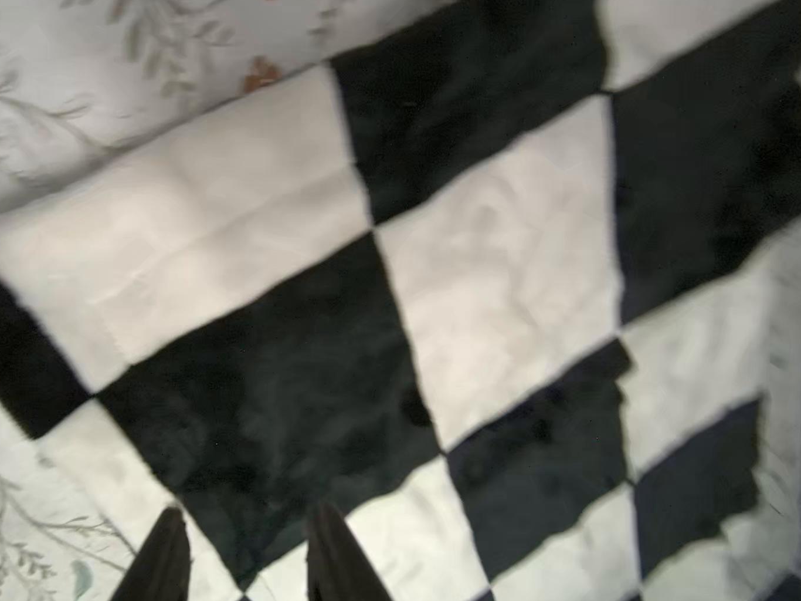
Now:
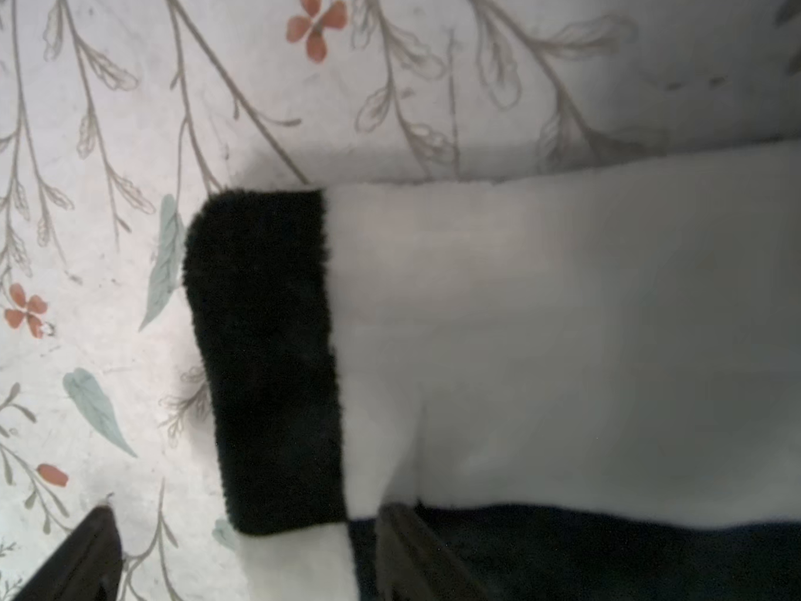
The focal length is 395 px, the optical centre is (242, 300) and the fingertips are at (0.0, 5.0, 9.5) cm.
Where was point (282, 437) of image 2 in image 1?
[28, 370]
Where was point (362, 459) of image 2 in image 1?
[80, 357]
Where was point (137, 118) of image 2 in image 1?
out of view
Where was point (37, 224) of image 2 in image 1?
out of view
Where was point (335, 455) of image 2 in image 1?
[63, 364]
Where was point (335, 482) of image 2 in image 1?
[73, 379]
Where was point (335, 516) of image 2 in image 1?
[85, 397]
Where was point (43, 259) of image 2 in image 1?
out of view
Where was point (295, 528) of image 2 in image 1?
[65, 416]
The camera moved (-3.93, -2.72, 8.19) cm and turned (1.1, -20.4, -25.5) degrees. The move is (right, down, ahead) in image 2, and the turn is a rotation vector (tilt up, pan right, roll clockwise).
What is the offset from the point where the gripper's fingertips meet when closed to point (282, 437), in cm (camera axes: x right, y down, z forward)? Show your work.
In image 1: (28, 370)
Lens distortion: small
Corrected for the turn = (28, 370) rotated by (-1.1, 20.4, 25.5) degrees = (173, 310)
Disparity in y = 310 - 437 = -127 px
Pixels from centre = 310 - 300 = 10 px
Depth = (focal length * move down - pixels from centre * move ahead) / disparity = (395 * (-2.72) - 10 * 8.19) / (-127) = (-1074.4 - 81.9) / (-127) = -1156.3 / (-127) = 9.1 cm
Right of the camera = (x - centre x) * depth / focal length = (282 - 242) * 9.1 / 395 = 0.9 cm
Down from the camera = (y - centre y) * depth / focal length = (437 - 300) * 9.1 / 395 = 3.2 cm
From the fingertips = (right, down, depth) - fingertips = (0.9, 3.2, 9.1) - (0.0, 5.0, 9.5) = (0.9, -1.8, -0.4) cm
Between the fingers? no
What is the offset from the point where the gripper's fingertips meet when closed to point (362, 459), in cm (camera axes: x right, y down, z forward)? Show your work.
In image 1: (80, 357)
Lens distortion: small
Corrected for the turn = (80, 357) rotated by (-1.1, 20.4, 25.5) degrees = (215, 320)
Disparity in x = 215 - 362 = -147 px
Pixels from centre = 215 - 242 = -27 px
Depth = (focal length * move right - pixels from centre * move ahead) / disparity = (395 * (-3.93) - (-27) * 8.19) / (-147) = (-1552.35 - (-221.13)) / (-147) = -1331.22 / (-147) = 9.1 cm
Right of the camera: about 2.7 cm
Down from the camera: about 3.4 cm
From the fingertips = (right, down, depth) - fingertips = (2.7, 3.4, 9.1) - (0.0, 5.0, 9.5) = (2.7, -1.6, -0.4) cm
Between the fingers? maybe
